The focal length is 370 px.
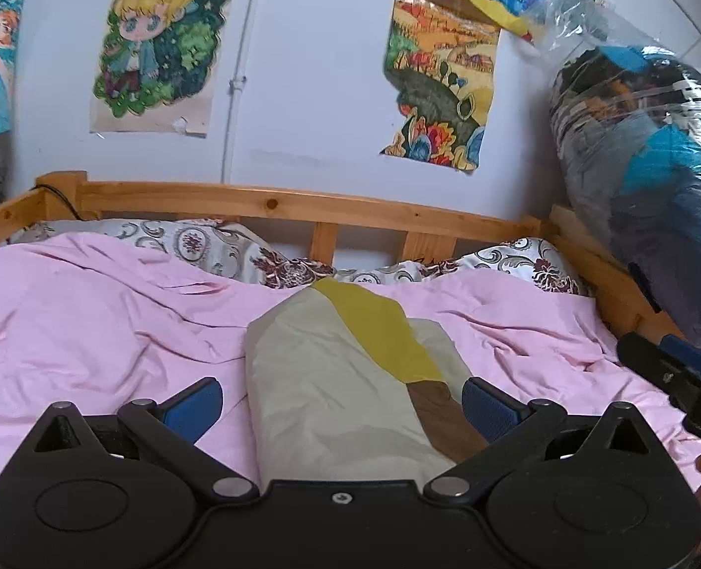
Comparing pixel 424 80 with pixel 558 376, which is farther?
pixel 424 80

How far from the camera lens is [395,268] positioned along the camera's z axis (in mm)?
711

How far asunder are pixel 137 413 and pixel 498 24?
917mm

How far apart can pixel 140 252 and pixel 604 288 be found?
0.807 m

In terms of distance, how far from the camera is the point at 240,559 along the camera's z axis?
4.2cm

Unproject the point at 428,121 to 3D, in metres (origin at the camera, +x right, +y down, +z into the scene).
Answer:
(0.160, -0.335, 0.714)

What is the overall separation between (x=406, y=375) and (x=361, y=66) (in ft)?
1.913

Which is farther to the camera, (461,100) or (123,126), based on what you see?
(461,100)

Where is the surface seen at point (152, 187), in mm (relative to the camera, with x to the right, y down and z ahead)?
(-353, -175, 593)

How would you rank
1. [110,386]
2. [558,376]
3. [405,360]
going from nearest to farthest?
1. [110,386]
2. [405,360]
3. [558,376]

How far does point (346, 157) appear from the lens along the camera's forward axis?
71.4 cm

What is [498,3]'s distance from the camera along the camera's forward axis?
0.620 meters

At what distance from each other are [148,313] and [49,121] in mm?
548

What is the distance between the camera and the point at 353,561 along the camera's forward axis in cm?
4.3

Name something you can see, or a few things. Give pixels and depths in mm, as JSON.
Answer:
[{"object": "matt painted wall", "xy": [308, 98], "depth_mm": 656}, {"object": "folded garment", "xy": [338, 386], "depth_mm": 331}]

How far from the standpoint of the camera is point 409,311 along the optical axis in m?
0.594

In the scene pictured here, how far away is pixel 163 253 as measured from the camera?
1.680 ft

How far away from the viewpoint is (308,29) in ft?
1.975
